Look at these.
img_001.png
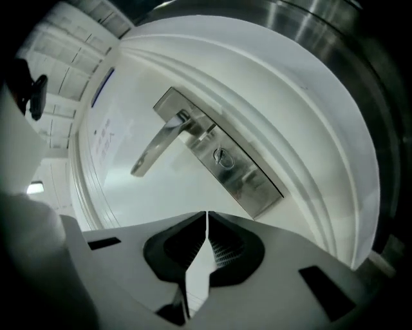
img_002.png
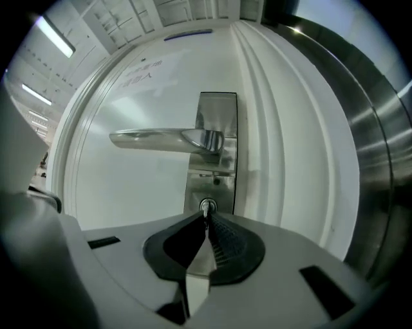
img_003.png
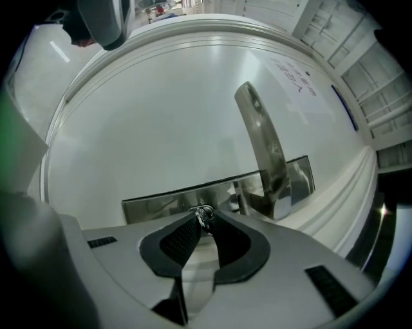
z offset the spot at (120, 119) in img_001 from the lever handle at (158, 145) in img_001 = 4.5 inches.
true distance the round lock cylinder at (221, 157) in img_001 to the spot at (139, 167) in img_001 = 5.2 inches.
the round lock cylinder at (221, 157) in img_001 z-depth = 6.2 inches.
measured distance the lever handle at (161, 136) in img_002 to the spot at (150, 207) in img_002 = 4.7 inches.
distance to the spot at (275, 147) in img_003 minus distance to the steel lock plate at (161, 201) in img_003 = -2.0 inches.
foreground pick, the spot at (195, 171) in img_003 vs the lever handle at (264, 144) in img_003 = The lever handle at (264, 144) in img_003.
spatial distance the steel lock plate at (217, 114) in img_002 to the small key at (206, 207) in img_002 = 5.5 inches.
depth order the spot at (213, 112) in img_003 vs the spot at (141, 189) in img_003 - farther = The spot at (213, 112) in img_003.
